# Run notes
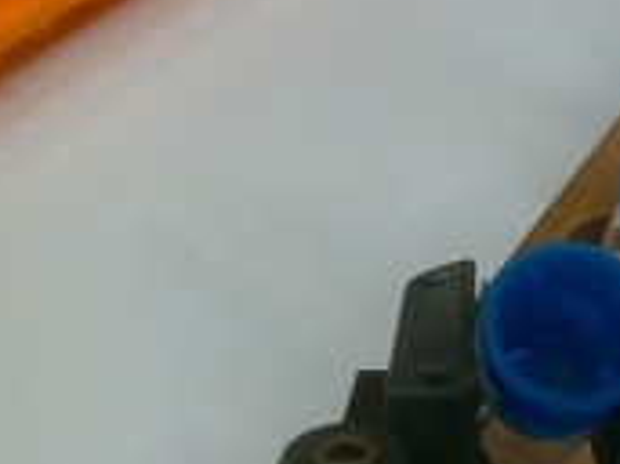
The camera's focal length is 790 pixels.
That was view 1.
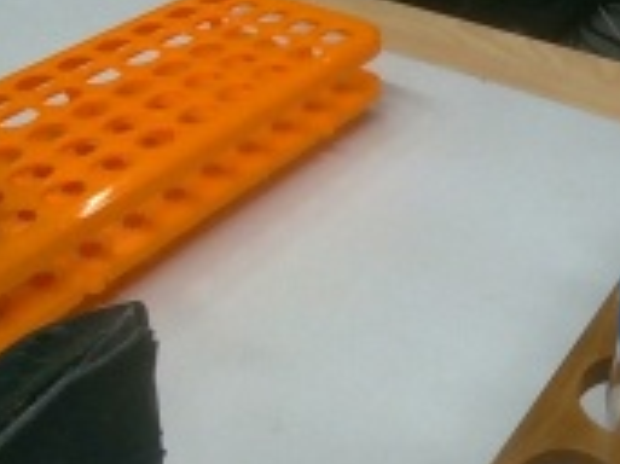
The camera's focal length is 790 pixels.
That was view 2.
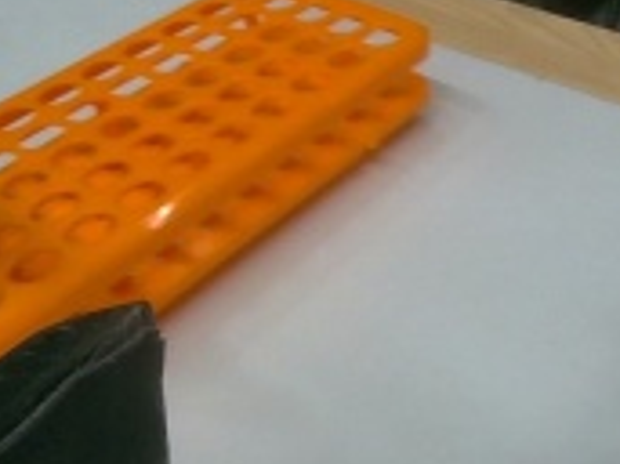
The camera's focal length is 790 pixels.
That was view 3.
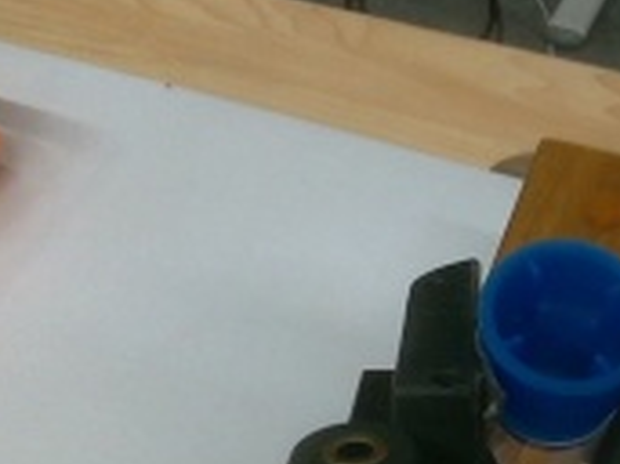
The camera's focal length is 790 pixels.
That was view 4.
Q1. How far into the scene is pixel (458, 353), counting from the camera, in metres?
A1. 0.079

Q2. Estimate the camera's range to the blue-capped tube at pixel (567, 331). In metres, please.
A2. 0.085

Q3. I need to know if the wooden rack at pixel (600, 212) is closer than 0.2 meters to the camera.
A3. Yes

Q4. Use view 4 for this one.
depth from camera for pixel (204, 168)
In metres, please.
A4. 0.296

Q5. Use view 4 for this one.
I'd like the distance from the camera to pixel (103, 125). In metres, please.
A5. 0.320

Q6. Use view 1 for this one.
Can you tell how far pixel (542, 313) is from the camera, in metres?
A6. 0.082

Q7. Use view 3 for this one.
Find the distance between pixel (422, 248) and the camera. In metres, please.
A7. 0.329

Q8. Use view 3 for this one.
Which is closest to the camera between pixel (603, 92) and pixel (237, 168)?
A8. pixel (237, 168)

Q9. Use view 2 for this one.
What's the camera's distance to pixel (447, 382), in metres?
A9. 0.281

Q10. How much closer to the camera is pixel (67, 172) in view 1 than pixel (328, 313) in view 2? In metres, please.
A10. 0.055

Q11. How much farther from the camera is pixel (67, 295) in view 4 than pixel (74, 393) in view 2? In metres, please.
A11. 0.192

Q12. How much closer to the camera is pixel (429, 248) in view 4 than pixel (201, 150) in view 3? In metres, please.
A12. 0.069

